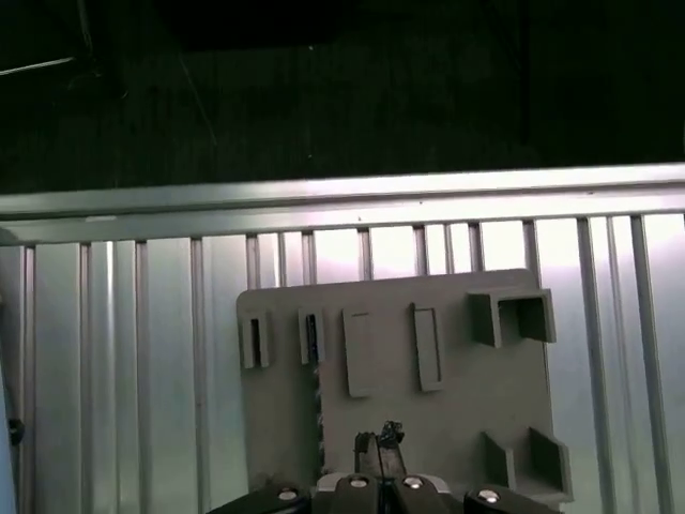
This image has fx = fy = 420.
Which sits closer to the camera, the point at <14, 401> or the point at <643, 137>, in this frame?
point at <14, 401>
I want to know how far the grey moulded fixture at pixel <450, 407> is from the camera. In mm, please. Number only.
287
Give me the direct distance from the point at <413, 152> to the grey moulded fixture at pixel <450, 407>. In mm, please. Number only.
951
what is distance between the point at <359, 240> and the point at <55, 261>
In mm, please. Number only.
216
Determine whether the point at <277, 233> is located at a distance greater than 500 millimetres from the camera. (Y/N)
N
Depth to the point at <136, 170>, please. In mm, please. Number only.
1134
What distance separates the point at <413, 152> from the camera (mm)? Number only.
1145
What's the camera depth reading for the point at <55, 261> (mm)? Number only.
296
